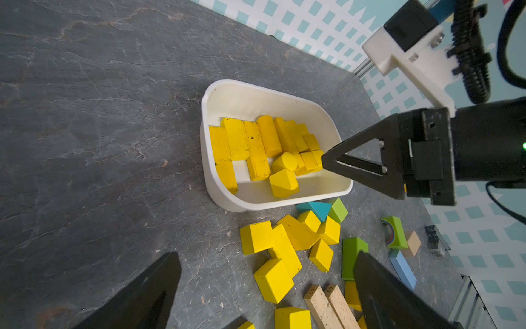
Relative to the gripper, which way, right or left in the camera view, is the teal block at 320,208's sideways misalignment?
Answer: right
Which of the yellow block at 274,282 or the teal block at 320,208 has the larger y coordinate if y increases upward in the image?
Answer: the teal block
